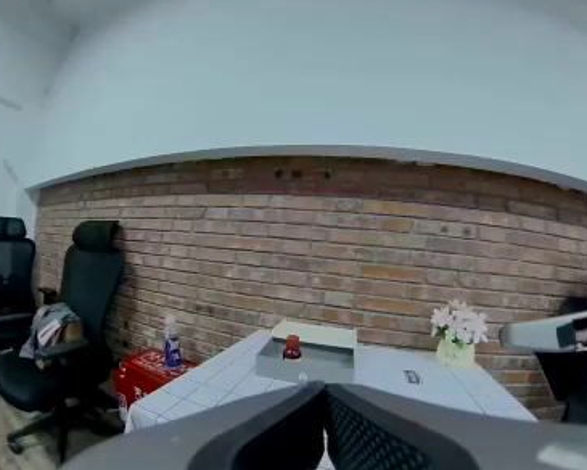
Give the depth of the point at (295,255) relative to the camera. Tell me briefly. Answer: Its depth is about 92 cm.
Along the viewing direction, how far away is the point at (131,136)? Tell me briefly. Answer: That's 110 cm.
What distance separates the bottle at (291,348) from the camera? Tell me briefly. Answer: It's 53 cm away.
